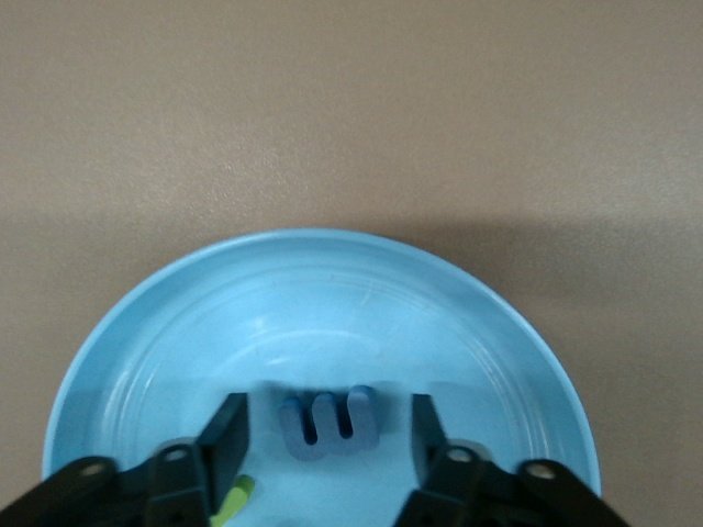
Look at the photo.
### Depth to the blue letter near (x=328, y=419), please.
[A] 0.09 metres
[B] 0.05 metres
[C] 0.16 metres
C

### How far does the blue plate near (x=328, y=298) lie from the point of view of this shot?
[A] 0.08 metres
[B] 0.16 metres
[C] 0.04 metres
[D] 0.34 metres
B

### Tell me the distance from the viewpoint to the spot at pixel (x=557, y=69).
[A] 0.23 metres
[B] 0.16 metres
B

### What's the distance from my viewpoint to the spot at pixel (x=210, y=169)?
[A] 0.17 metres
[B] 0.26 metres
A

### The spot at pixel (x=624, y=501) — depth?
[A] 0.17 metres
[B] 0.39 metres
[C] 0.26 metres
A

